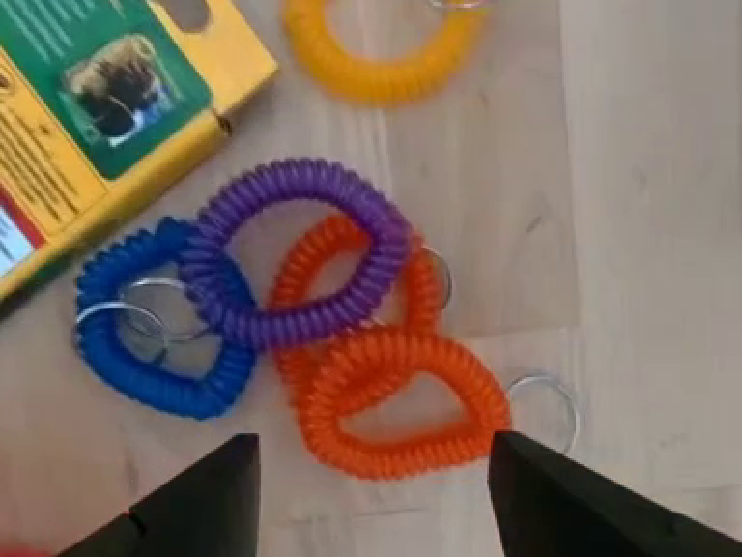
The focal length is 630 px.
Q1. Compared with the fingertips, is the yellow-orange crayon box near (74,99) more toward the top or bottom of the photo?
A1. top

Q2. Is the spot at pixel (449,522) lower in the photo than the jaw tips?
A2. yes

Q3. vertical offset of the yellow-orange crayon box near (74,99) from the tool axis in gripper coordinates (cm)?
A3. up 6.0

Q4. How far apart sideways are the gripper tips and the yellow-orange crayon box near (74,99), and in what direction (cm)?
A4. left 6.8

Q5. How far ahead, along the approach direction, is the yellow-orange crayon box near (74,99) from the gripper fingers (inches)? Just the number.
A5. 2.5

